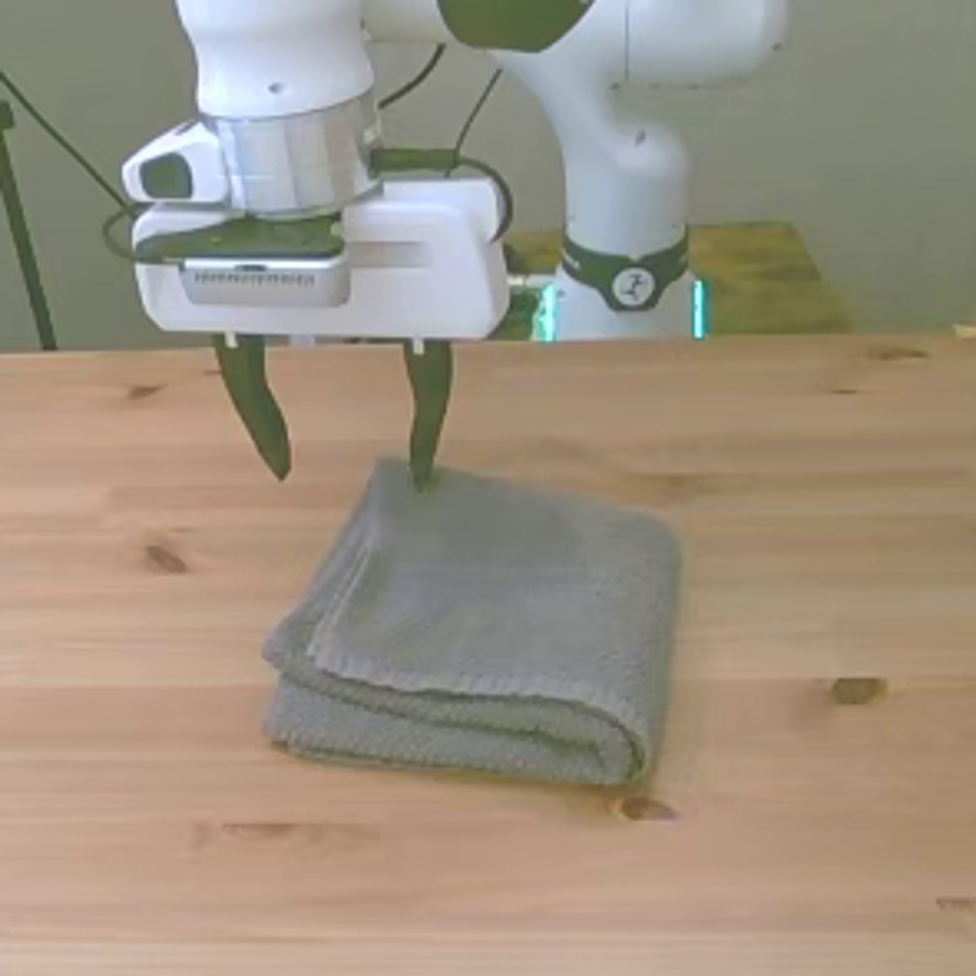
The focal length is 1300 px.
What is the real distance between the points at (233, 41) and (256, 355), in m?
0.188
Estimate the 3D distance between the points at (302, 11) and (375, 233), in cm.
11.4
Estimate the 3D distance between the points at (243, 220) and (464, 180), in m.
0.118
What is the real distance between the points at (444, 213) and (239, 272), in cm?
12.1
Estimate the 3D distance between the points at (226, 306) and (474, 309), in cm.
13.8
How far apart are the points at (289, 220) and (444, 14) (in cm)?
12.4
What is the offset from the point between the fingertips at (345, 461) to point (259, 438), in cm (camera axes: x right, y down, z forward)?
-4.9, -1.3, -0.5
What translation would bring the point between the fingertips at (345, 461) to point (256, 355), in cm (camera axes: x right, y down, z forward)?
-4.7, -5.9, -3.1
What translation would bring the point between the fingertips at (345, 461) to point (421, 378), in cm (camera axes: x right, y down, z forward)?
4.4, -4.5, -5.9
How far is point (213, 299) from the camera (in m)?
0.697
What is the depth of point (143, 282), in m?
0.702
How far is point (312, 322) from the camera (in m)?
0.687
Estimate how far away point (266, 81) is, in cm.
59.8
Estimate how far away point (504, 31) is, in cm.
61.9
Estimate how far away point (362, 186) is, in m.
0.639
